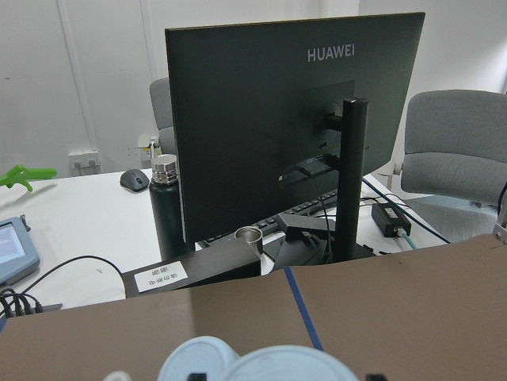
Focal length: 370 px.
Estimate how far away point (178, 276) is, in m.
0.613
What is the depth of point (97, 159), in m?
2.312
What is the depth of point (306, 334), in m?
0.458
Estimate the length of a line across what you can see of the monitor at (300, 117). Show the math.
Real span ≈ 31.3 cm
Edges: (294, 20), (306, 200)
Span in the image = √((306 − 294)² + (200 − 20)²) = 180 px
